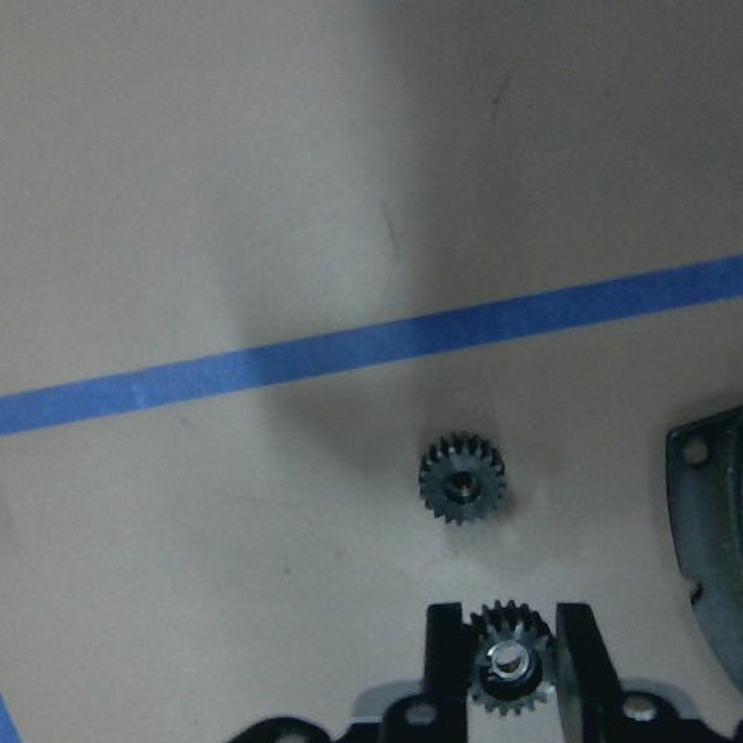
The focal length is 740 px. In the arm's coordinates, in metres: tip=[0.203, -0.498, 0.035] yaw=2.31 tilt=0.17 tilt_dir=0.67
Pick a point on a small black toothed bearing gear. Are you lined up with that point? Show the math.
Small black toothed bearing gear: pixel (463, 484)
Where the gripper would land: (508, 648)
Offset right in the image: about -0.009 m
Offset up in the image: about 0.024 m
Image right, in the arm's axes = (cos(yaw), sin(yaw)) = (cos(2.31), sin(2.31)) = (-0.674, 0.739)
Image up, in the arm's axes = (-sin(yaw), cos(yaw)) = (-0.739, -0.674)
Move = offset right * image right + offset up * image up = -0.009 * (-0.674, 0.739) + 0.024 * (-0.739, -0.674) = (-0.012, -0.023) m
New position = tip + move = (0.203, -0.498) + (-0.012, -0.023) = (0.191, -0.521) m
Distance to move = sqrt((-0.012)^2 + (-0.023)^2) = 0.026 m
Lined up (within 0.02 m)? 0.026 >= 0.02, so no
